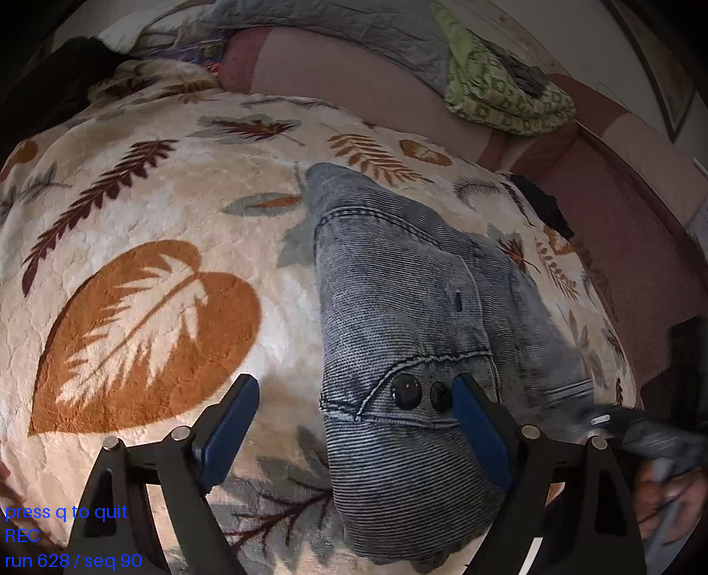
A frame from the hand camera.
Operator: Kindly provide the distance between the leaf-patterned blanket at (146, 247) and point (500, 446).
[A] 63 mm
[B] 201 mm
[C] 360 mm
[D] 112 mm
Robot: B
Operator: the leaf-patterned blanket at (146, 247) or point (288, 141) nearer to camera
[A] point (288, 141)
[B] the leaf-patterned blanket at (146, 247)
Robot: B
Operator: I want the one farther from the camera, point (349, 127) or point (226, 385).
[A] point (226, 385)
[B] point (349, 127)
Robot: B
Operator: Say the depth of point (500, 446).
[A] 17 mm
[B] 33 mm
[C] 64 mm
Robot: C
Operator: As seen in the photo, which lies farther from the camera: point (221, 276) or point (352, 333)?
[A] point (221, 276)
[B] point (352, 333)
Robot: A
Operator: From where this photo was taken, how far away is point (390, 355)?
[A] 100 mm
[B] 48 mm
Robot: A
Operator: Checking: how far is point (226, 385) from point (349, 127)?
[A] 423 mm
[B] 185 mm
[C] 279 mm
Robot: A
